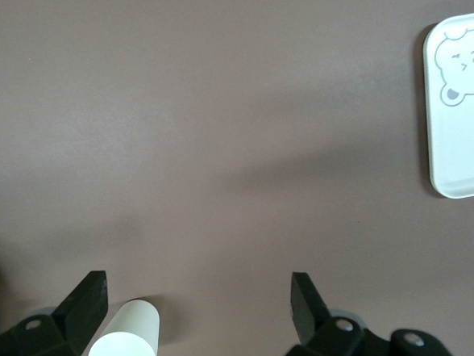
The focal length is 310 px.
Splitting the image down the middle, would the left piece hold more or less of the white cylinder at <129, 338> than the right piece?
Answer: More
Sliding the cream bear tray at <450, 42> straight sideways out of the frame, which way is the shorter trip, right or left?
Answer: Right
